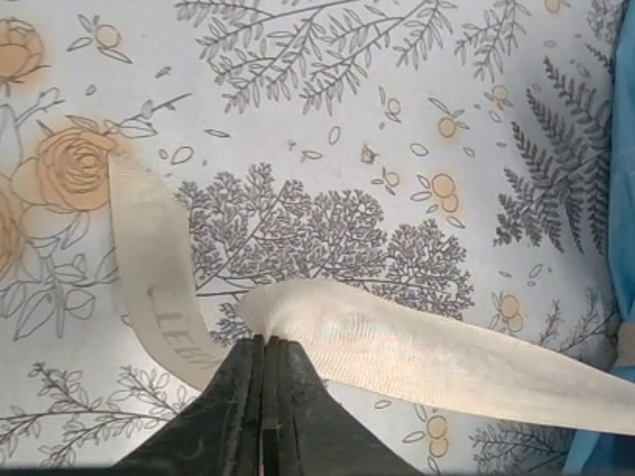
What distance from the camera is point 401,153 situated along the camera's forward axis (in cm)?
26.6

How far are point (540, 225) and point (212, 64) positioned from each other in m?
0.159

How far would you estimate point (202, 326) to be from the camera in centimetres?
21.9

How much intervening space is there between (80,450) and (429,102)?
184mm

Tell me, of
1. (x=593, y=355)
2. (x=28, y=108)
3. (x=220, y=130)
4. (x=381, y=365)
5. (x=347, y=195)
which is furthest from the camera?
(x=593, y=355)

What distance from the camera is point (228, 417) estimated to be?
0.305 feet

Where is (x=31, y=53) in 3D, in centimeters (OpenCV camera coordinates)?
(-8.7, -5.6, 20.2)

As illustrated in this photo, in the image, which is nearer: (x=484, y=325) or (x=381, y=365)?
(x=381, y=365)

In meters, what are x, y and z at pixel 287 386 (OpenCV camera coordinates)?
(-0.005, 0.024, 0.109)

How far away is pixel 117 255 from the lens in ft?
0.687

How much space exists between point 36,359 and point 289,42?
0.457 feet

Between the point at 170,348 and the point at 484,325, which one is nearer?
the point at 170,348

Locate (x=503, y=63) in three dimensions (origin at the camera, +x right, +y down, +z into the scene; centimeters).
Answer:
(7.9, -7.5, 29.6)

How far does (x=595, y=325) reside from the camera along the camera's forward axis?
312mm

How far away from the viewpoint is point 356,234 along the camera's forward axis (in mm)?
253

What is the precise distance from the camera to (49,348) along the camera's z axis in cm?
19.7

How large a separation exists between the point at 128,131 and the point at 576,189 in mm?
204

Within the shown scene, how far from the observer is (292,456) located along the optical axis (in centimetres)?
8.0

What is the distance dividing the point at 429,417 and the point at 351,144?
0.110 metres

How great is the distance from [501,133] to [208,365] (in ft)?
0.532

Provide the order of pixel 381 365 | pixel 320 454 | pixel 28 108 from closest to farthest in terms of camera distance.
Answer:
pixel 320 454
pixel 381 365
pixel 28 108

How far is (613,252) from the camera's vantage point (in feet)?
1.016

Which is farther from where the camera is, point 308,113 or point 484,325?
point 484,325
